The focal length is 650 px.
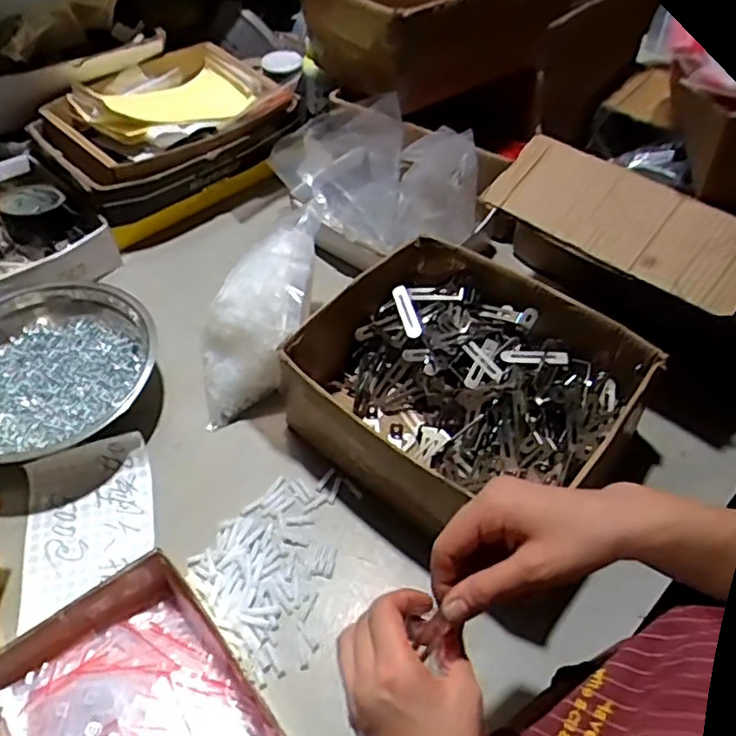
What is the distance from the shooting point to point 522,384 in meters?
0.692

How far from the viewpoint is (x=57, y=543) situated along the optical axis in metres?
0.657

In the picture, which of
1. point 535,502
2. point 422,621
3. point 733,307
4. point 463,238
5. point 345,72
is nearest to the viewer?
point 535,502

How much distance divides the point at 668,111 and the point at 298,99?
53.9 centimetres

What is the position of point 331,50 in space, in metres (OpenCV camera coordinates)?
(-0.056, -0.486, 1.002)

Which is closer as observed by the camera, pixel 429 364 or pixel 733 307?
pixel 733 307

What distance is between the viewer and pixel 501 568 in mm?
400

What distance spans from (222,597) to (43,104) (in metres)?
0.769

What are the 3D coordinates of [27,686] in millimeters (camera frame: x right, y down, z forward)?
(-278, 259, 533)

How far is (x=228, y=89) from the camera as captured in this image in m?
1.044

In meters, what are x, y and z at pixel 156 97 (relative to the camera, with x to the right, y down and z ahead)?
(-0.344, -0.440, 1.065)

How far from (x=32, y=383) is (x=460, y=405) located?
494mm

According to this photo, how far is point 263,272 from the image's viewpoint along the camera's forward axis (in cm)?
71.5

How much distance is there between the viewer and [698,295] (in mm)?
653

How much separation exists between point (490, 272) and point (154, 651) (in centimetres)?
51.2

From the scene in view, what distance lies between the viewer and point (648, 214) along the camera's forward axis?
2.327 ft

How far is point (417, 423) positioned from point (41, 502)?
407 mm

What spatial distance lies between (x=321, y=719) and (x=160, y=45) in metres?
0.983

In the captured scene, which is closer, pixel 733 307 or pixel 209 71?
pixel 733 307

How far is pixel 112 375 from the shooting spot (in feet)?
2.523

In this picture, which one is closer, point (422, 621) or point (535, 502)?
point (535, 502)

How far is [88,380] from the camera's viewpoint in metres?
0.765

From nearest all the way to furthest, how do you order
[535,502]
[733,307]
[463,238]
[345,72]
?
[535,502] → [733,307] → [463,238] → [345,72]
